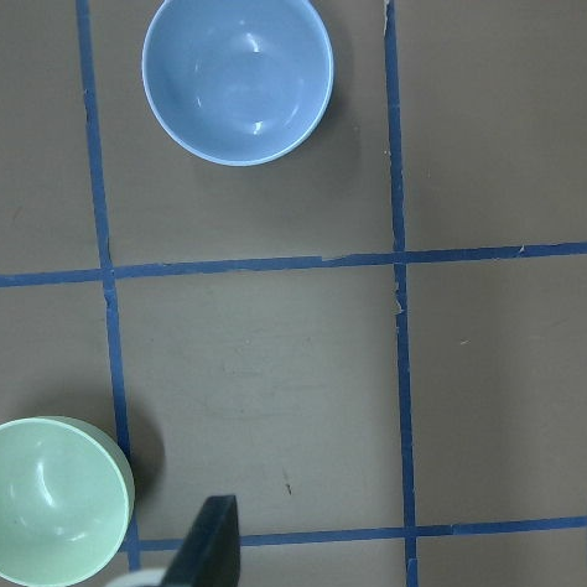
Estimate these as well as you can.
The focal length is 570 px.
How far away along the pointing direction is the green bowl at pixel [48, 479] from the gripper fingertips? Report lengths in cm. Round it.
31 cm.

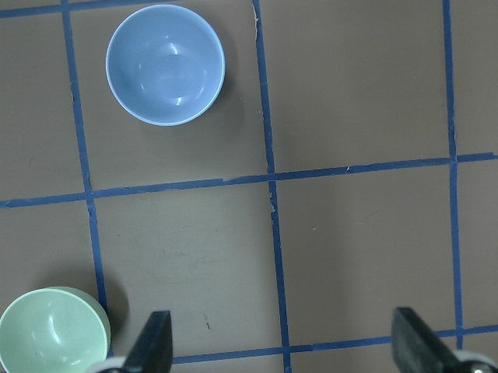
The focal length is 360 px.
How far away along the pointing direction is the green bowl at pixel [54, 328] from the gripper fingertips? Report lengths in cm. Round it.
30 cm.

